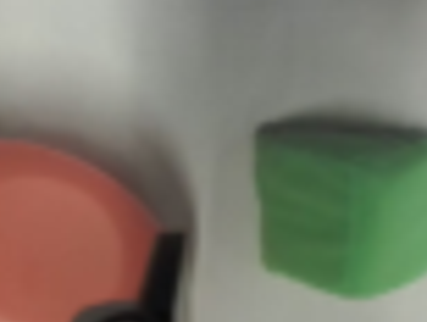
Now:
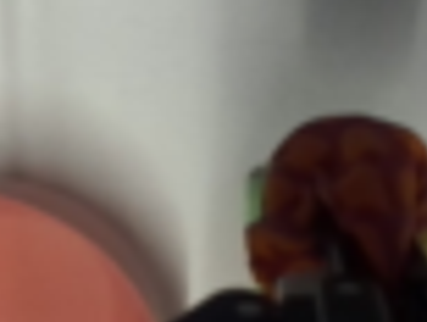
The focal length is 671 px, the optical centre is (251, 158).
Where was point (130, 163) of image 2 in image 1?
[146, 121]
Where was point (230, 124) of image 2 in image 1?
[240, 83]
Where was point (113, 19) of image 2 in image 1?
out of view
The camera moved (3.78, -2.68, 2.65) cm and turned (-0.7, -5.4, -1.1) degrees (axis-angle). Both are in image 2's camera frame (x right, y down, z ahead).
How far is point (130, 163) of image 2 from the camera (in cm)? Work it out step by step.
In image 1: (146, 121)
Lens distortion: small
Without the rotation = (146, 121) rotated by (0.7, 5.4, 1.1) degrees = (211, 112)
Shift in x = 211 - 130 = 81 px
Pixels from centre = 211 - 251 = -40 px
Depth = (focal length · move right - pixels from centre · move ahead) / shift = (671 · 3.78 - (-40) · 2.65) / 81 = (2536.38 - (-106)) / 81 = 2642.38 / 81 = 32.6 cm
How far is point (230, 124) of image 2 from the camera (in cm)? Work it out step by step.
In image 1: (240, 83)
Lens distortion: small
Without the rotation = (240, 83) rotated by (0.7, 5.4, 1.1) degrees = (305, 75)
Shift in x = 305 - 230 = 75 px
Pixels from centre = 305 - 251 = 54 px
Depth = (focal length · move right - pixels from centre · move ahead) / shift = (671 · 3.78 - 54 · 2.65) / 75 = (2536.38 - 143.1) / 75 = 2393.28 / 75 = 31.9 cm
